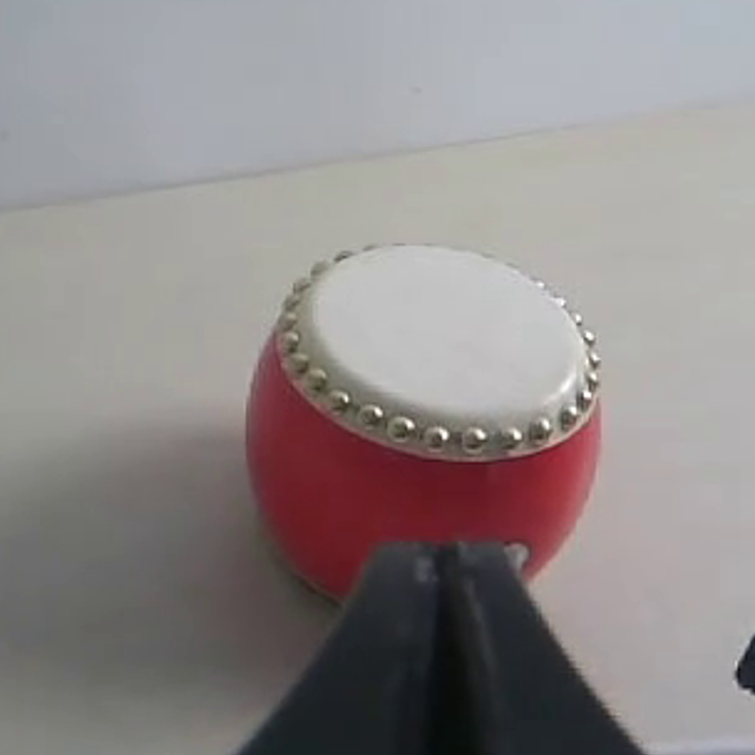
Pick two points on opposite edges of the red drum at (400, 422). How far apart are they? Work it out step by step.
True size ≈ 12.8 cm
Opposite edges: (247, 422), (597, 422)
Size in pixels = 597 - 247 = 350 px
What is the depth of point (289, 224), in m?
0.683
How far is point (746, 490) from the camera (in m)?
0.563
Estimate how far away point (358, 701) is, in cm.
8.6
